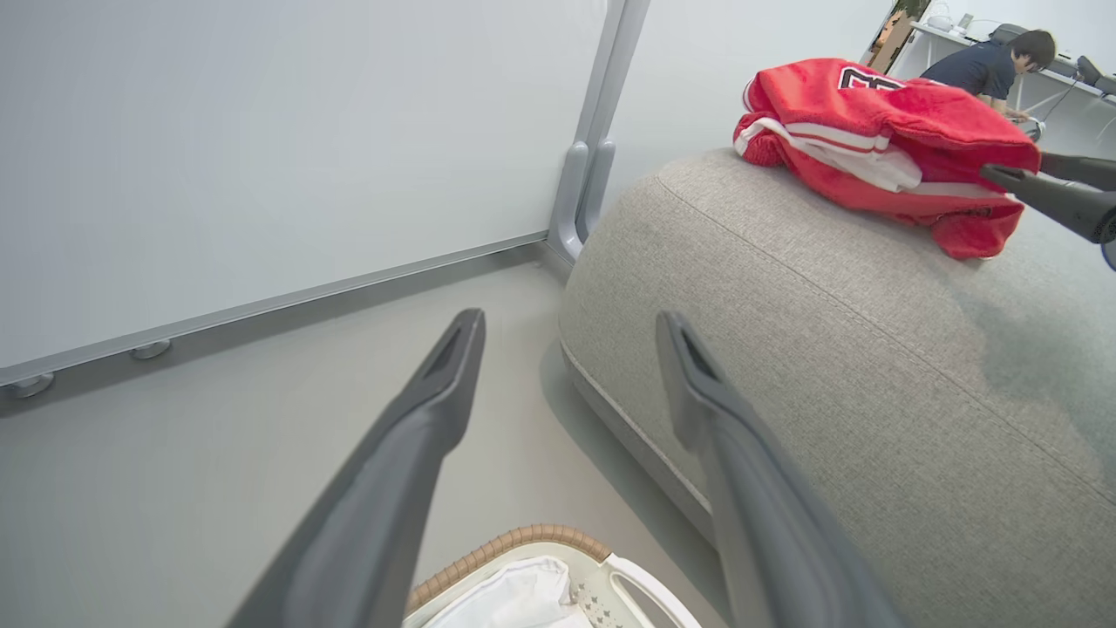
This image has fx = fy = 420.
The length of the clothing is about two hundred thirty-six millimetres.
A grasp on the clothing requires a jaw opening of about one hundred eleven millimetres.
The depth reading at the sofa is two hundred ninety-six millimetres.
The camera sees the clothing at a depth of three hundred three millimetres.
